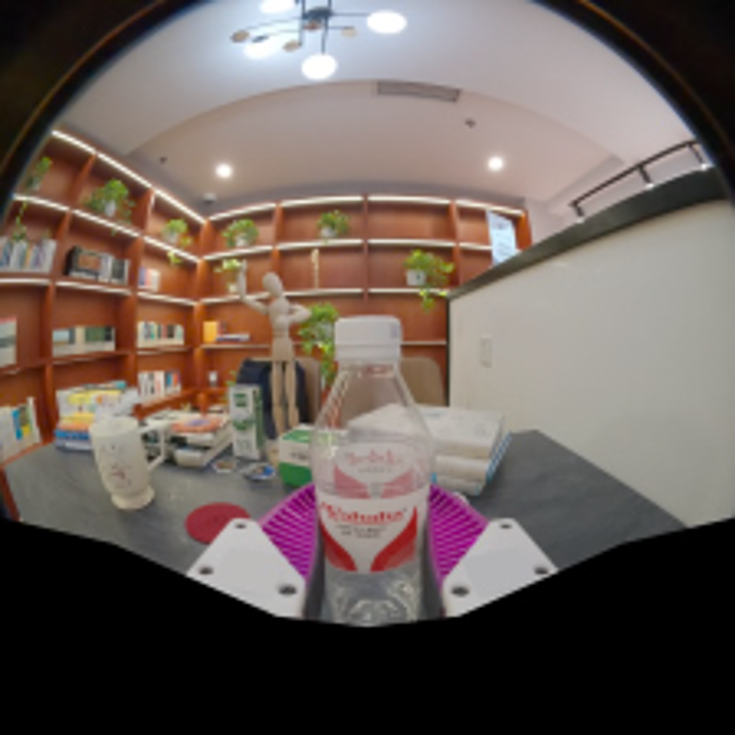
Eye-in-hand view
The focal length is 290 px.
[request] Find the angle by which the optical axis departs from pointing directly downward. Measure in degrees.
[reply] 84 degrees
